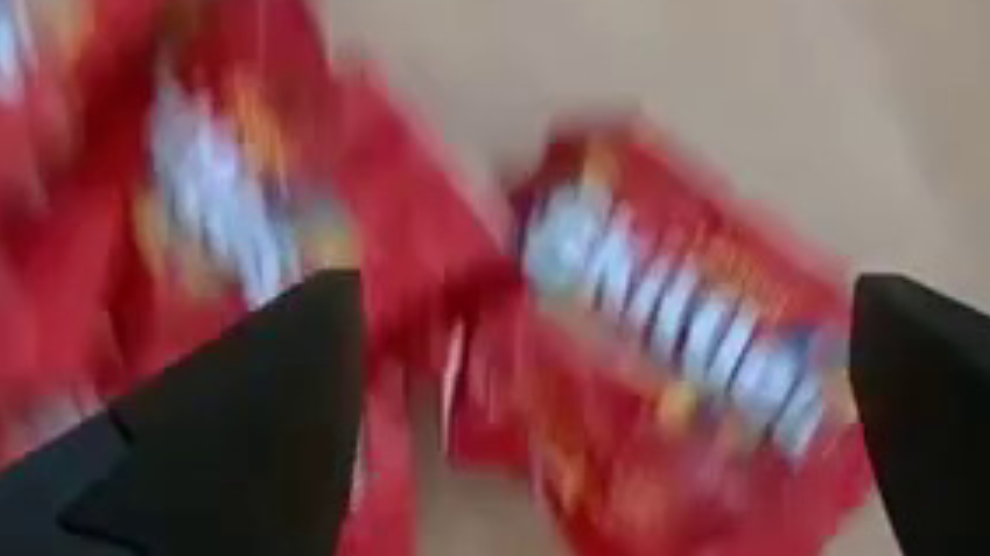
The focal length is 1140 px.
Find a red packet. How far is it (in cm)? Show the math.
Location: (676, 396)
Endpoints: (518, 305), (829, 538)
Size in pixels = sqrt((829 - 518)^2 + (538 - 305)^2) = 389 px
Actual size: about 6.1 cm
Distance from the camera = focal length * actual size / size in pixels = 1140 * 6.1 / 389 = 17.9 cm
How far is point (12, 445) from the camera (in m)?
0.17
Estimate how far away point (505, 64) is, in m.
0.21
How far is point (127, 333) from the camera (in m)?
0.18
